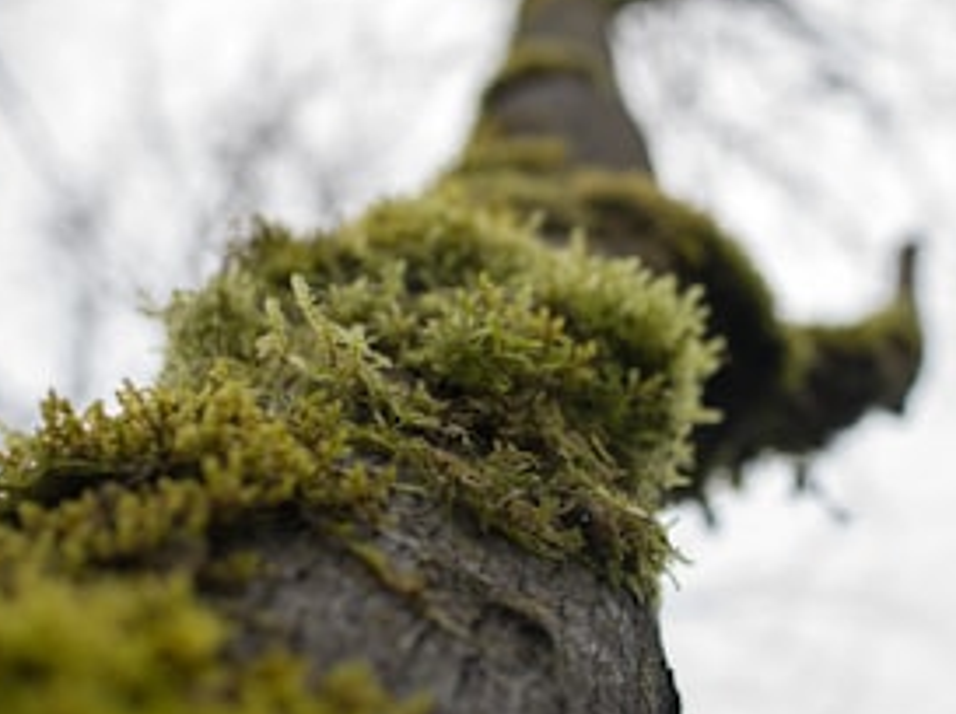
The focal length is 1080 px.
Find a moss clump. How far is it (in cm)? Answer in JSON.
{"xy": [470, 365], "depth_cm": 27.0}
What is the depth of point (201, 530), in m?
0.202
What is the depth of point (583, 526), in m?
0.254
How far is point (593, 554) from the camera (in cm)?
25.0
